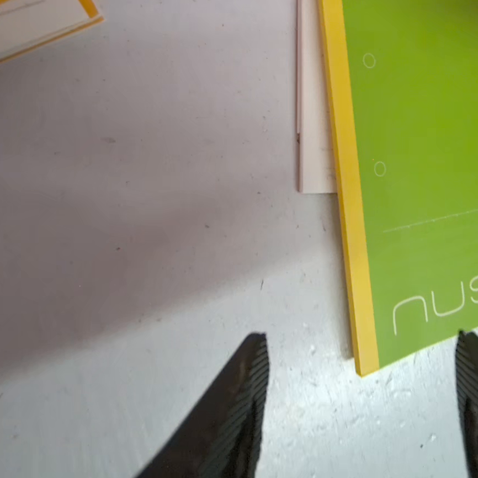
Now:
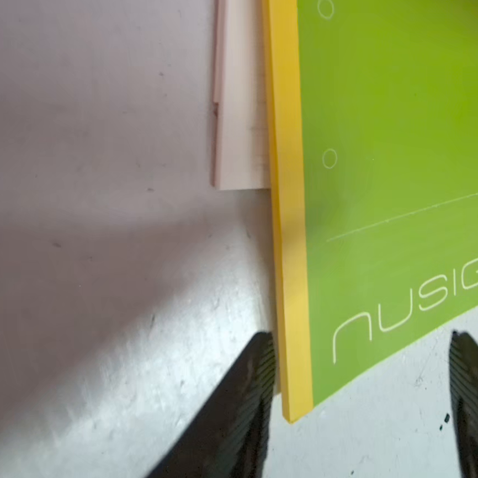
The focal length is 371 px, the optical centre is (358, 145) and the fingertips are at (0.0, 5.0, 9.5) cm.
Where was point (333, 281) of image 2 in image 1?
[389, 266]
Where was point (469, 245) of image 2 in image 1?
out of view
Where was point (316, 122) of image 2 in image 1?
[368, 142]
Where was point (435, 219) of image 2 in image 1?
out of view
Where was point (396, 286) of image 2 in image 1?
[447, 278]
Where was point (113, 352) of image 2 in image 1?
[238, 302]
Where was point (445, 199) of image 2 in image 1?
out of view
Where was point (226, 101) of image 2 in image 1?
[304, 131]
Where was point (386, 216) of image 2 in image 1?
[432, 216]
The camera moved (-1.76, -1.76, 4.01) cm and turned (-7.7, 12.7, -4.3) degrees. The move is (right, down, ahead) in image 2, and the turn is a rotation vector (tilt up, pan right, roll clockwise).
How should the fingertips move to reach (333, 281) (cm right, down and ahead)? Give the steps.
Same point in image 1: (389, 266)
Lens distortion: small
Without the rotation = (389, 266) rotated by (7.7, -12.7, 4.3) degrees = (300, 212)
Shift in y = 212 - 281 = -69 px
Pixels from centre = 212 - 145 = 67 px
Depth = (focal length * move down - pixels from centre * move ahead) / shift = (371 * (-1.76) - 67 * 4.01) / (-69) = (-652.96 - 268.67) / (-69) = -921.63 / (-69) = 13.4 cm
Right of the camera ≈ -0.9 cm
Down from the camera ≈ 4.6 cm
Offset = (right, down, depth) - fingertips = (-0.9, 4.6, 13.4) - (0.0, 5.0, 9.5) = (-0.9, -0.4, 3.9) cm
Is that point where the fingertips would close? no
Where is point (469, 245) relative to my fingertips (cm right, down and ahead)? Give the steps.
Same point in image 1: out of view, so can't triangulate
Depth by eye ≈ 18.8 cm
Right of the camera ≈ 5.6 cm
Down from the camera ≈ 4.8 cm
Offset = (right, down, depth) - fingertips = (5.6, 4.8, 18.8) - (0.0, 5.0, 9.5) = (5.6, -0.2, 9.3) cm
Is that point where the fingertips would close? no
